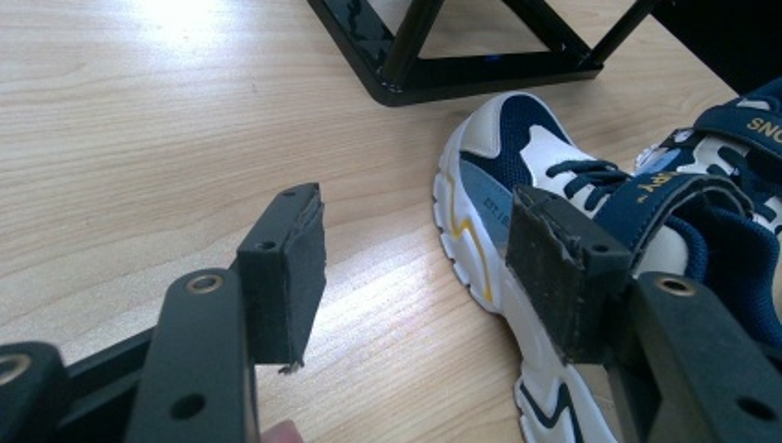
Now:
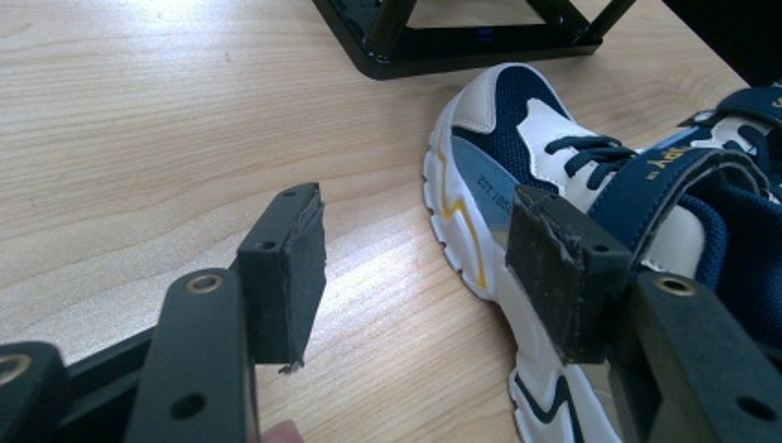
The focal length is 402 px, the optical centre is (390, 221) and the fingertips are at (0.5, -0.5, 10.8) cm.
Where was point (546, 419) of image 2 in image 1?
[549, 425]
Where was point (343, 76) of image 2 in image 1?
[359, 104]
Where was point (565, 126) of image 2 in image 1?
[565, 151]
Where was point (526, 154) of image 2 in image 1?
[528, 177]
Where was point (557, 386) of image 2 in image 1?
[559, 393]
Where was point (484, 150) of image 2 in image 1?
[490, 174]
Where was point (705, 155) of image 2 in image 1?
[689, 181]
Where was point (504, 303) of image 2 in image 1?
[509, 315]
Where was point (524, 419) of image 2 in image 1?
[529, 425]
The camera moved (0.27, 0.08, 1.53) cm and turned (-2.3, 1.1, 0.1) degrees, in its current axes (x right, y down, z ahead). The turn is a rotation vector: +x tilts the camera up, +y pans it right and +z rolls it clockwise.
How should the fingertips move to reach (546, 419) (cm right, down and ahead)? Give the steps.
In image 1: (549, 425)
Lens distortion: small
With the camera's turn undone = (549, 425) rotated by (2.3, -1.1, -0.1) degrees = (538, 403)
Disparity in y = 403 - 419 = -16 px
Pixels from centre = 403 - 221 = 182 px
Depth = (focal length * move down - pixels from centre * move ahead) / disparity = (402 * 0.08 - 182 * 1.53) / (-16) = (32.16 - 278.46) / (-16) = -246.3 / (-16) = 15.4 cm
Right of the camera = (x - centre x) * depth / focal length = (546 - 390) * 15.4 / 402 = 6.0 cm
Down from the camera = (y - centre y) * depth / focal length = (419 - 221) * 15.4 / 402 = 7.6 cm
From the fingertips = (right, down, depth) - fingertips = (6.0, 7.6, 15.4) - (0.5, -0.5, 10.8) = (5.5, 8.1, 4.6) cm
Would the fingertips close on that exact spot? no
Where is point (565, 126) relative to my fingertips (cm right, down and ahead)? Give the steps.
In image 1: (565, 151)
Lens distortion: small
With the camera's turn undone = (565, 151) rotated by (2.3, -1.1, -0.1) degrees = (557, 135)
Disparity in y = 135 - 126 = 9 px, too small to triangulate
Depth ~ 19.1 cm
Right of the camera = (x - centre x) * depth / focal length = (565 - 390) * 19.1 / 402 = 8.3 cm
Down from the camera = (y - centre y) * depth / focal length = (126 - 221) * 19.1 / 402 = -4.5 cm
From the fingertips = (right, down, depth) - fingertips = (8.3, -4.5, 19.1) - (0.5, -0.5, 10.8) = (7.8, -4.0, 8.3) cm
Would the fingertips close on that exact spot? no
